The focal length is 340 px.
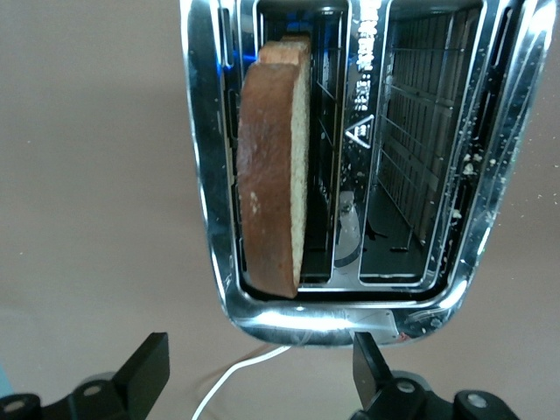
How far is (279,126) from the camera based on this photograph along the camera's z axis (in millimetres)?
111

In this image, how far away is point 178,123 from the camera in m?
0.331

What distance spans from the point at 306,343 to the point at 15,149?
35.2 centimetres

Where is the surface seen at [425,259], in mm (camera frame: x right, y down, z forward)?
(79, 25, 186)

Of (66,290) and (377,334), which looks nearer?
(377,334)

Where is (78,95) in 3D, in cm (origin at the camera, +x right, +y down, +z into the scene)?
(-19.5, -11.2, 32.0)

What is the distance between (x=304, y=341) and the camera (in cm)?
20.9

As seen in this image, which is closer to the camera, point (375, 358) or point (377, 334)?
point (375, 358)

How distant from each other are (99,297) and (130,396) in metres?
0.371

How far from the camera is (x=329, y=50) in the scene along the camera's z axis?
0.162m

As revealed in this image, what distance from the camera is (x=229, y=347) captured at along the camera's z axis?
472 millimetres

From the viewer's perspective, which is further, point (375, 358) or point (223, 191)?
point (223, 191)

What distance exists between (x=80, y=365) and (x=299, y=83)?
21.58 inches

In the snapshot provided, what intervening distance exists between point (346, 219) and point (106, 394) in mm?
123

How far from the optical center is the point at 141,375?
0.402 ft

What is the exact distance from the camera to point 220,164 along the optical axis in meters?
0.157

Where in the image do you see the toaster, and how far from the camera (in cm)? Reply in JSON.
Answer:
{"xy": [349, 176], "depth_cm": 16.2}

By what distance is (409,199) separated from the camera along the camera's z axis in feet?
0.730
